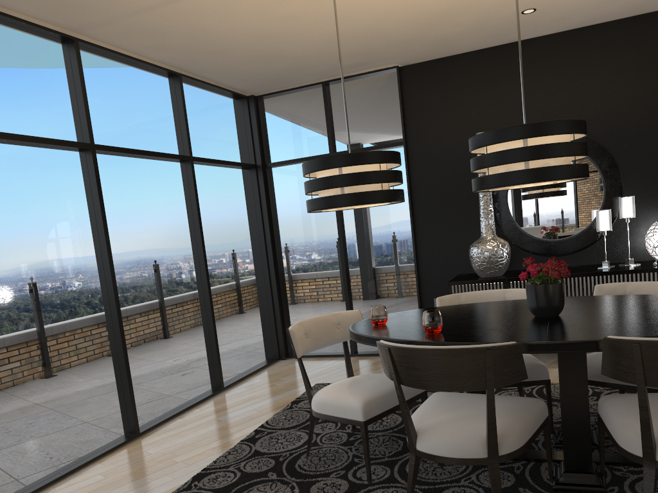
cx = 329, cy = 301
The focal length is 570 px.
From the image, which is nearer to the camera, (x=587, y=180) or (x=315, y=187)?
(x=315, y=187)

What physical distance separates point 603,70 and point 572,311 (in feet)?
9.34

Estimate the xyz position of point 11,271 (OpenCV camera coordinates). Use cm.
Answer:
(-181, -17, 324)

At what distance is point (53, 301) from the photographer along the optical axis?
3.50 meters

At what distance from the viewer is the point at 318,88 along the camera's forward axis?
5.56 meters

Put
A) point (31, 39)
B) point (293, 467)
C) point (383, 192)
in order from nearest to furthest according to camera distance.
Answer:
1. point (383, 192)
2. point (293, 467)
3. point (31, 39)

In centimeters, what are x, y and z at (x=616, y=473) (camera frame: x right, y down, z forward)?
(137, 82, 270)

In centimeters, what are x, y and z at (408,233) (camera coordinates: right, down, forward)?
(76, -65, 546)

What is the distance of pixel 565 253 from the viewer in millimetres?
4957

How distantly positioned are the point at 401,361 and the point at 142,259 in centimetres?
259

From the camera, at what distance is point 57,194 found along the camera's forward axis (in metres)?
3.56

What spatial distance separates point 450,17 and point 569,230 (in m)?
2.05

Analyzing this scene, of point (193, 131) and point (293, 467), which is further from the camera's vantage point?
point (193, 131)

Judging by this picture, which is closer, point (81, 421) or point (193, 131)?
point (81, 421)

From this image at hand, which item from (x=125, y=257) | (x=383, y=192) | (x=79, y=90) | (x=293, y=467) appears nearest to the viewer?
(x=383, y=192)

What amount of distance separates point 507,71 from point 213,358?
11.8 ft

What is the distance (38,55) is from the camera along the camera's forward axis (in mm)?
3487

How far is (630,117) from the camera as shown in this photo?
4.65 meters

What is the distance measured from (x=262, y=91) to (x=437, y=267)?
2446mm

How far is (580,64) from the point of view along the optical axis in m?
4.72

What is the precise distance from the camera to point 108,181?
3969 mm

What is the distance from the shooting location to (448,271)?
5383 mm

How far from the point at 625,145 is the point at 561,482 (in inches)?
129
